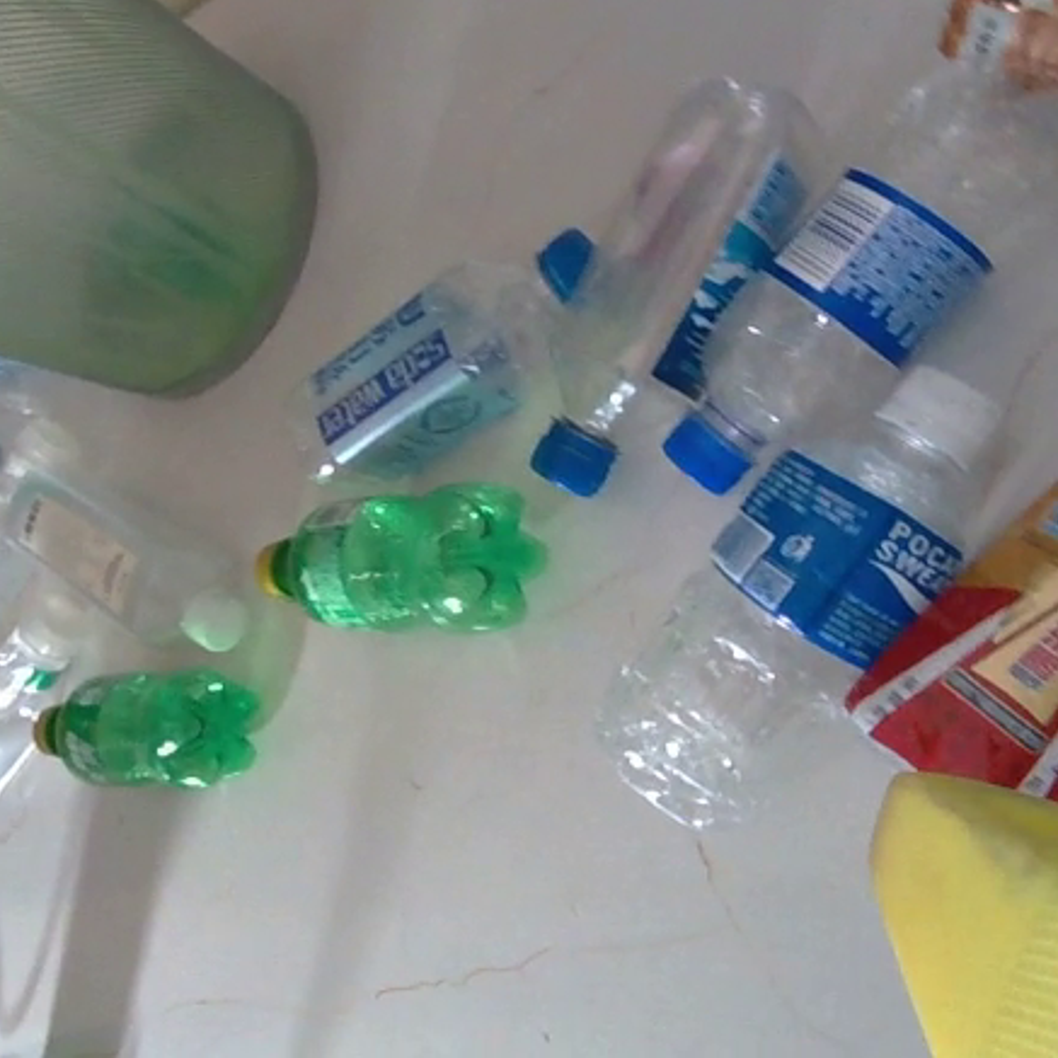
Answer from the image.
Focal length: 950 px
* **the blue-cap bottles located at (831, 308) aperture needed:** 0.05 m
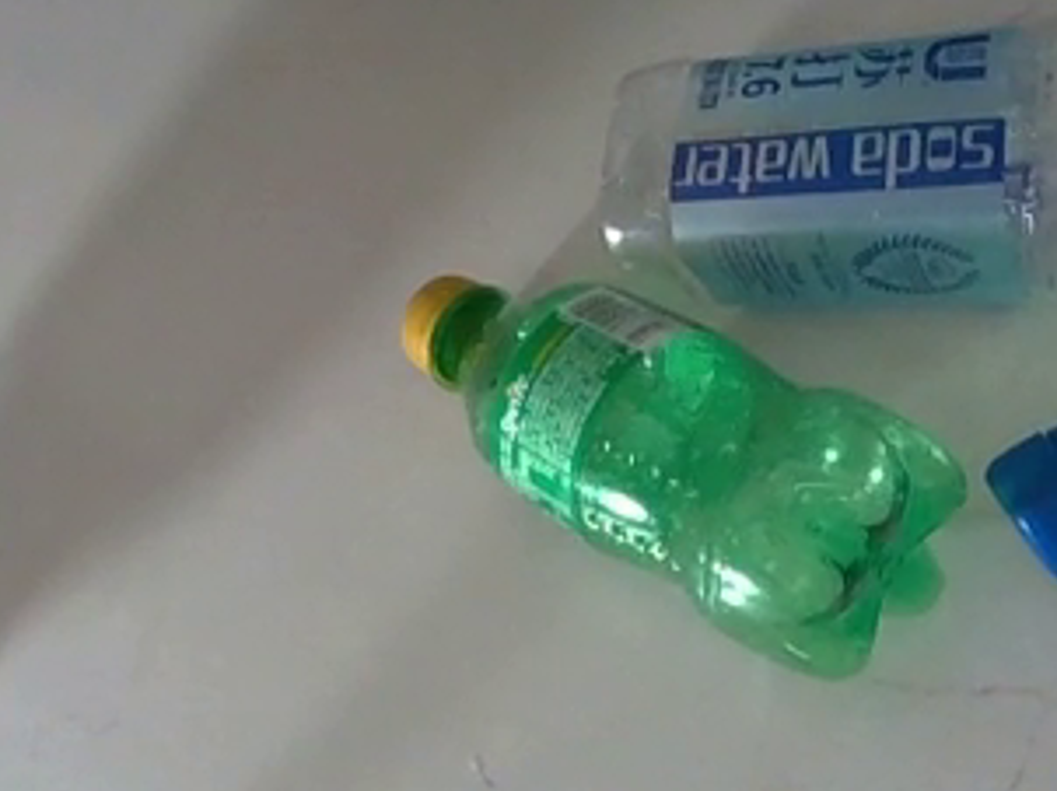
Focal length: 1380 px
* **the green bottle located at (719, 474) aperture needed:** 0.06 m
